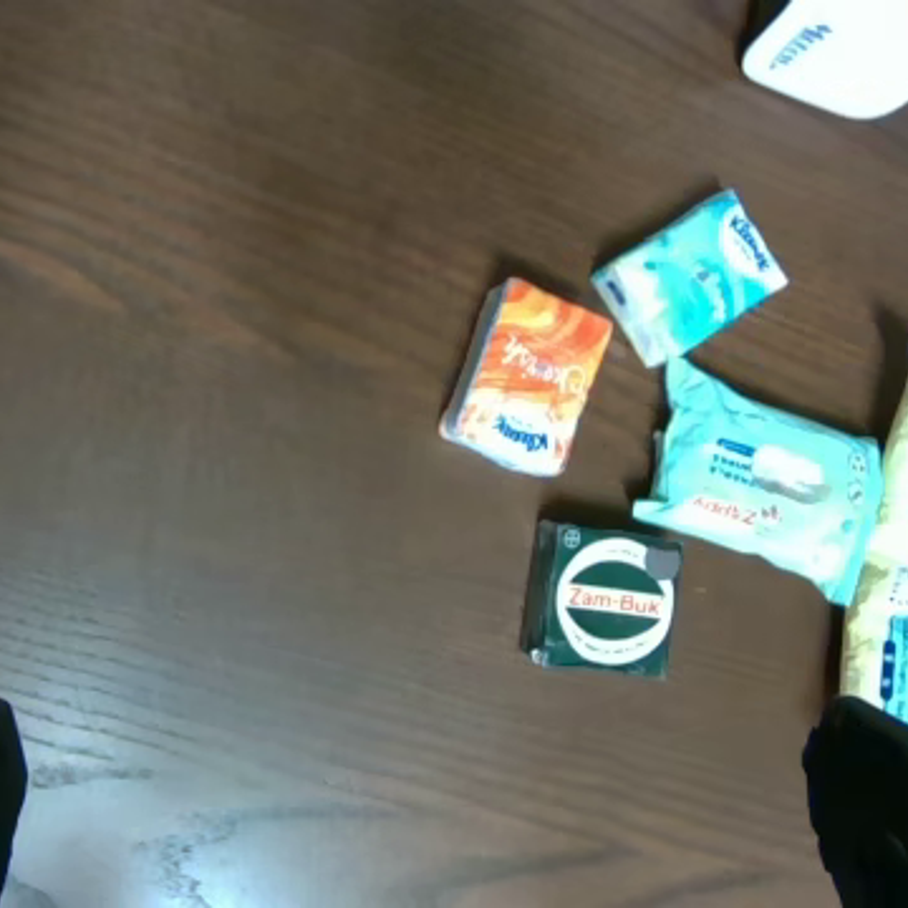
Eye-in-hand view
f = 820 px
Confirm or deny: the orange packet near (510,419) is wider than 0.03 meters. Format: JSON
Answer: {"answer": true}
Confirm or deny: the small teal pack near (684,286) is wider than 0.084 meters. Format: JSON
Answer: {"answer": false}
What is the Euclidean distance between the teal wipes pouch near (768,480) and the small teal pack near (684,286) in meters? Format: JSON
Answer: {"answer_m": 0.095}
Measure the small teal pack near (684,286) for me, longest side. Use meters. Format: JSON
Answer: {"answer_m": 0.077}
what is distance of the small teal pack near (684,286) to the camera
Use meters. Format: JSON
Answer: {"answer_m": 0.367}
